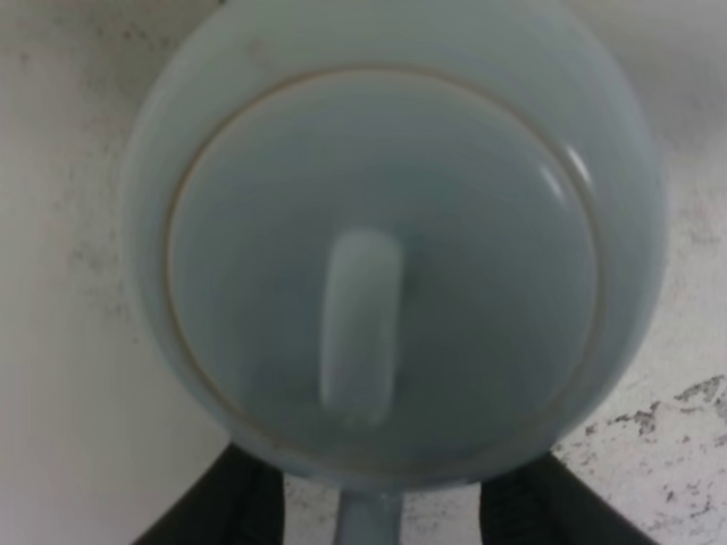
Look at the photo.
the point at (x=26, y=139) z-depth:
15.1 cm
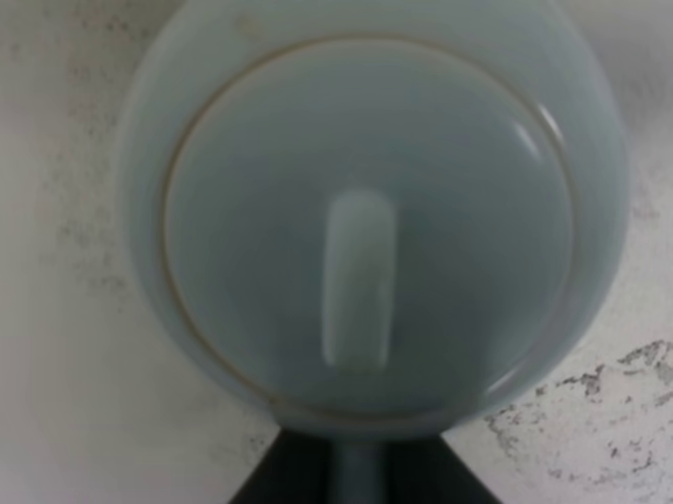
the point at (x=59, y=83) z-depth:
14.6 cm
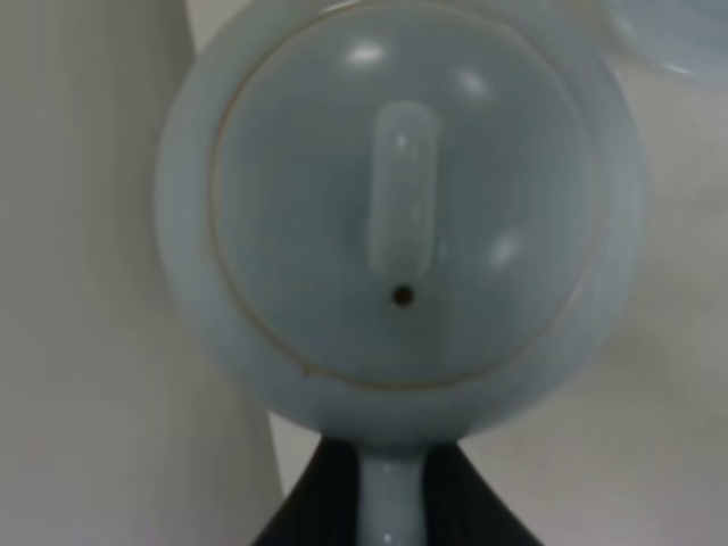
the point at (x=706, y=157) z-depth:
18.5 cm
